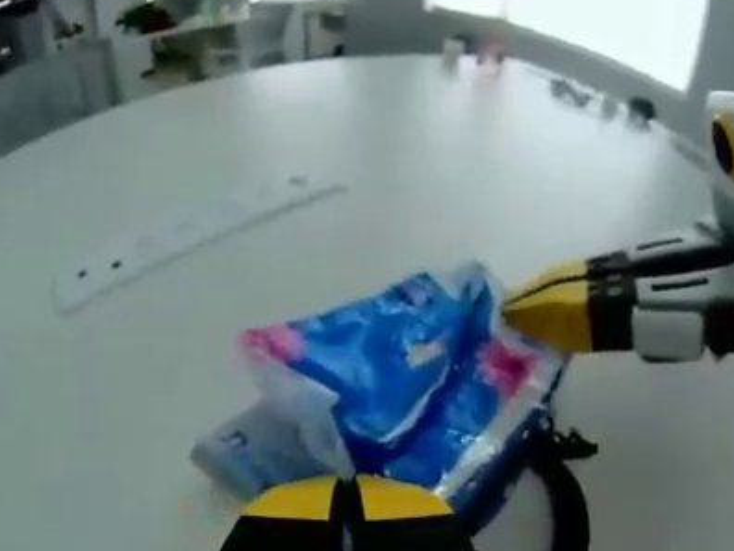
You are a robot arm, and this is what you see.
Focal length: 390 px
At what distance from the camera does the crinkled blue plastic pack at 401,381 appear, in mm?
Approximately 148 mm.
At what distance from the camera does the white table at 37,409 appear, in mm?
Approximately 177 mm.
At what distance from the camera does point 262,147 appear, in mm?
Approximately 470 mm.
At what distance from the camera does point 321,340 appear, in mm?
Approximately 157 mm.
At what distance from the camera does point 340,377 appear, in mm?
Approximately 144 mm.
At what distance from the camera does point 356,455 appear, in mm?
Approximately 126 mm.
